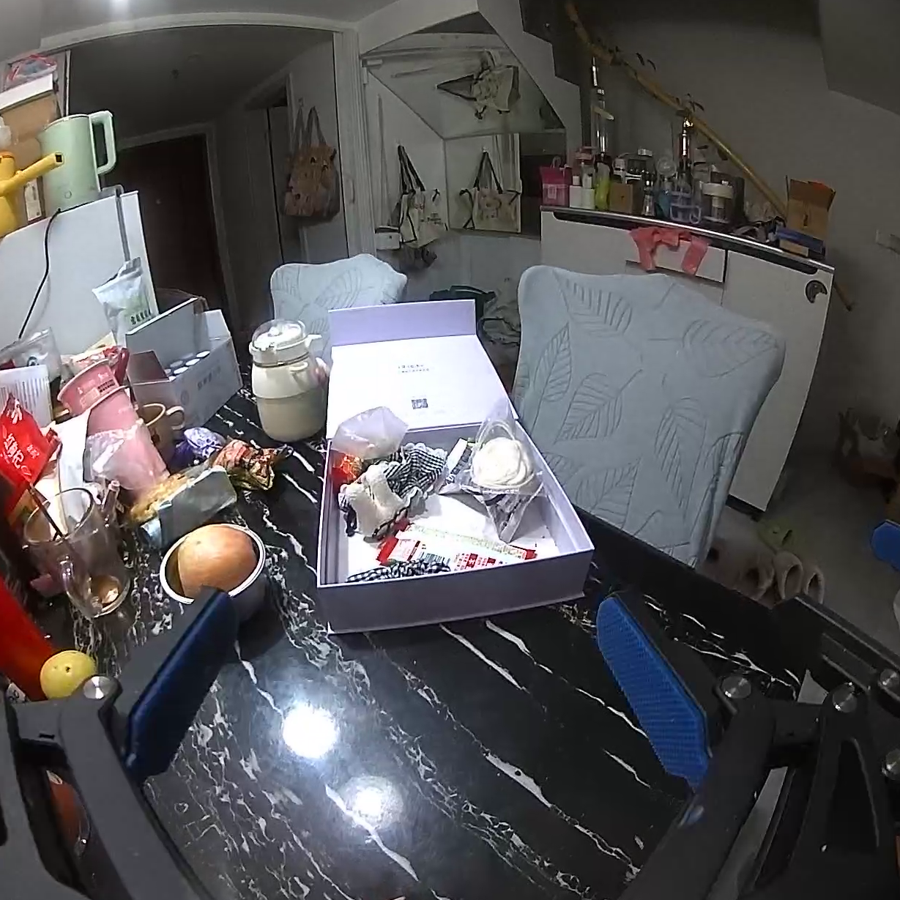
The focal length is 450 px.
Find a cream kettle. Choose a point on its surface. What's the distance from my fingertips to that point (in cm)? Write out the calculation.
Where the fingertips would meet: pixel (412, 579), depth ≈ 13.1 cm
Cream kettle: pixel (290, 381), depth ≈ 56.3 cm
Forward = object depth - fingertip depth = 56.3 - 13.1 = 43.2 cm
Right of the fingertips ≈ -15.9 cm
Down from the fingertips ≈ -13.9 cm
Distance = √(forward² + right² + down²) = √(43.2² + (-15.9)² + (-13.9)²) = 48.1 cm
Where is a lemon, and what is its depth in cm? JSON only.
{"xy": [67, 669], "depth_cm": 25.2}
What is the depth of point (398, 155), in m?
1.852
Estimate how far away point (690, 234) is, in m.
1.160
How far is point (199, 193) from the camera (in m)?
3.012
